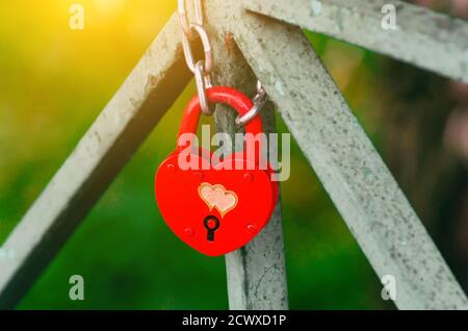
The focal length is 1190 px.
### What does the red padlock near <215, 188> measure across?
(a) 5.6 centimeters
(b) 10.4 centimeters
a

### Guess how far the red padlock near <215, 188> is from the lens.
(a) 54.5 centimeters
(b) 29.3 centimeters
a

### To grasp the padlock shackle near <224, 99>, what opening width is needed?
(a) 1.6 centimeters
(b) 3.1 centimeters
b

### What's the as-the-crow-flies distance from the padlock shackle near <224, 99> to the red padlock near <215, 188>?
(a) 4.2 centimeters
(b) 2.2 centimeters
a

